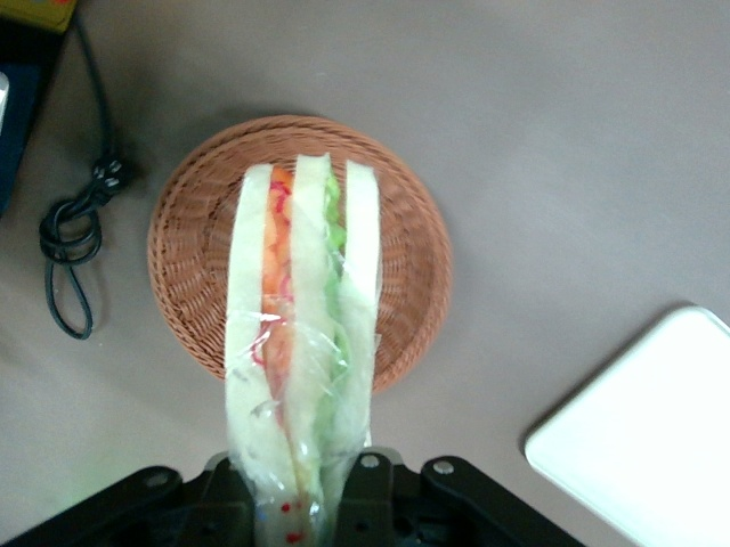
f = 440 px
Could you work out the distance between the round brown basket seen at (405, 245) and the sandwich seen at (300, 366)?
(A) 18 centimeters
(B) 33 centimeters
(B) 33 centimeters
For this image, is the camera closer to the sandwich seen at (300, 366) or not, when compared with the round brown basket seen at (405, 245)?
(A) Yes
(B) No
(A) Yes
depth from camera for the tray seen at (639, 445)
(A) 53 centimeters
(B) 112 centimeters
(A) 53 centimeters
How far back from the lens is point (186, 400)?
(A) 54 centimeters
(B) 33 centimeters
(A) 54 centimeters
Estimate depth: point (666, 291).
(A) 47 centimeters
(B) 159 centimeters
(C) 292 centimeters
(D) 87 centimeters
(A) 47 centimeters
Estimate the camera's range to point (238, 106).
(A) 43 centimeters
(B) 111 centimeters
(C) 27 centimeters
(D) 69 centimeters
(A) 43 centimeters
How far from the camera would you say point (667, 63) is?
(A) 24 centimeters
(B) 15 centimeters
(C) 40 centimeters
(C) 40 centimeters
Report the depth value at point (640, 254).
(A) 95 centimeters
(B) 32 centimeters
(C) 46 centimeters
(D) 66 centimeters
(C) 46 centimeters
